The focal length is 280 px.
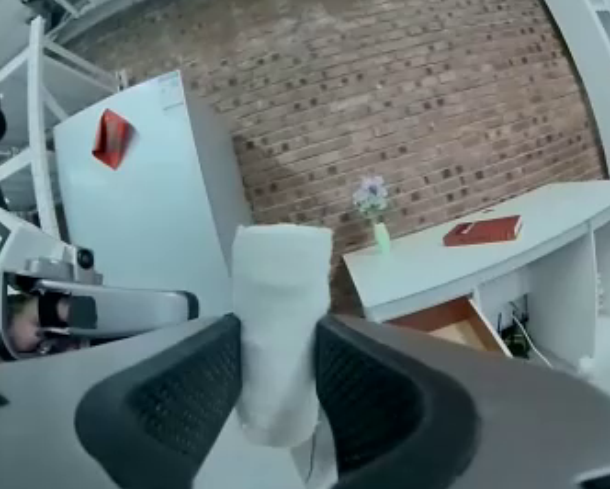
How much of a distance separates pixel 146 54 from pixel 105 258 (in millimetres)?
1330

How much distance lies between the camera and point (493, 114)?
131.1 cm

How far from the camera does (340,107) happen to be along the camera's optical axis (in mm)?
1316

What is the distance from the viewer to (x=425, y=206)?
1409 mm

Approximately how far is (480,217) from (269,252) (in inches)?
58.56

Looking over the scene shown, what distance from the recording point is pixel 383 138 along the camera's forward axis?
52.94 inches

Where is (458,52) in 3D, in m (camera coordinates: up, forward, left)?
(1.043, 1.244, -0.928)

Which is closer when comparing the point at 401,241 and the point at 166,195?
the point at 166,195

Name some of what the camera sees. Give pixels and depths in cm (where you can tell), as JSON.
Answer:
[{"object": "drawer", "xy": [458, 328], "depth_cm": 94.0}, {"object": "bench", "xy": [564, 206]}]

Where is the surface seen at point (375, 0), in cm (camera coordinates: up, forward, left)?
(137.2, 118.8, -45.9)

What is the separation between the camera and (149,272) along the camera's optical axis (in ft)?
2.616

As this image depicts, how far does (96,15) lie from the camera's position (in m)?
1.168

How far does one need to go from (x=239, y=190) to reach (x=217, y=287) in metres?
0.564

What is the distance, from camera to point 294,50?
1254 millimetres

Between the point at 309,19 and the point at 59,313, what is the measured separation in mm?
1698

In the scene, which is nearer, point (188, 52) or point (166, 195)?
point (166, 195)

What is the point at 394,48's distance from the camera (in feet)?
4.093

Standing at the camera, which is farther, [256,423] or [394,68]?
[394,68]
